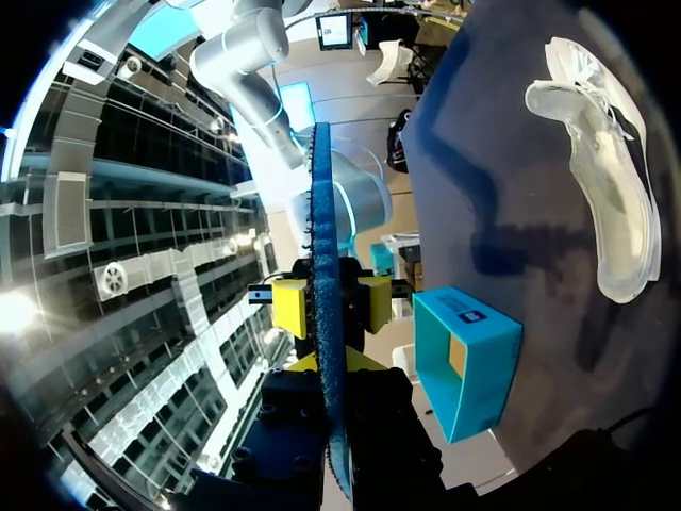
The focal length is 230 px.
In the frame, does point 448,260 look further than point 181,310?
No

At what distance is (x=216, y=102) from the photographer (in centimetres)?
485.6

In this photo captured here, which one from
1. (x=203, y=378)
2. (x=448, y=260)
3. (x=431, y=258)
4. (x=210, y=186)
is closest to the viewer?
(x=448, y=260)

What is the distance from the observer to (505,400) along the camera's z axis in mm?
333

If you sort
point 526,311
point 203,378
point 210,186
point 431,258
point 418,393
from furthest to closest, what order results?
1. point 210,186
2. point 203,378
3. point 418,393
4. point 431,258
5. point 526,311

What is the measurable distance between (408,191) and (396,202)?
7.03 inches

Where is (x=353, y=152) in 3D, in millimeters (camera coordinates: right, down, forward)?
(151, -1065, 2035)

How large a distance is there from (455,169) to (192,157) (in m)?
6.555

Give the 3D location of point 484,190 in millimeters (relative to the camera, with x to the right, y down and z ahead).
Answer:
(324, -158, 406)

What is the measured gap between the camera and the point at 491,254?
0.426 metres

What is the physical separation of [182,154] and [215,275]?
3.419 meters

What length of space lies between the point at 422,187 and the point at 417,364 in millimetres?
652

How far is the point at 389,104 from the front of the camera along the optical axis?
183.5 cm

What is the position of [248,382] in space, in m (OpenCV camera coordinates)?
(-2.633, 3.561, 5.533)

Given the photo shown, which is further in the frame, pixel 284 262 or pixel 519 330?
pixel 284 262

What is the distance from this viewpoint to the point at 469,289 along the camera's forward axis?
1.790ft

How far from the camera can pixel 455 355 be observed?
25.16 inches

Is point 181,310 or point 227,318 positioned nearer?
point 181,310

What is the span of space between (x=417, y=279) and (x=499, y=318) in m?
1.713

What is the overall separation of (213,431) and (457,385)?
5977mm

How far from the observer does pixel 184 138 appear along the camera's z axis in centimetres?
435.9

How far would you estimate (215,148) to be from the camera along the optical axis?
17.858 feet

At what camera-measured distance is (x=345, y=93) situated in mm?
1831
